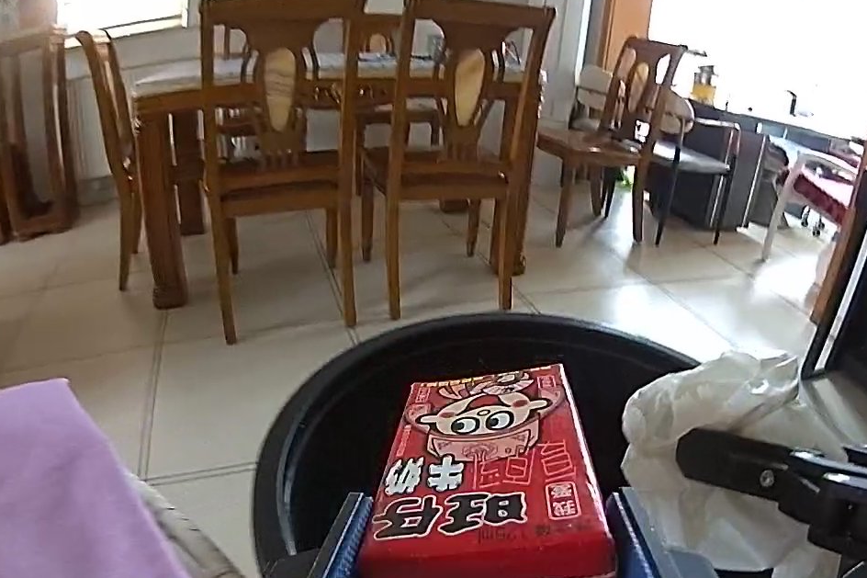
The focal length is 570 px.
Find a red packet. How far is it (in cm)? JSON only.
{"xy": [487, 549], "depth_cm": 9.7}
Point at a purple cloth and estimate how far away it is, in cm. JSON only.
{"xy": [23, 541], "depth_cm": 17.9}
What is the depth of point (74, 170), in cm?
253.1
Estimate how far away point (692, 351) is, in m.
2.05
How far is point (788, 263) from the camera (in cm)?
305.7
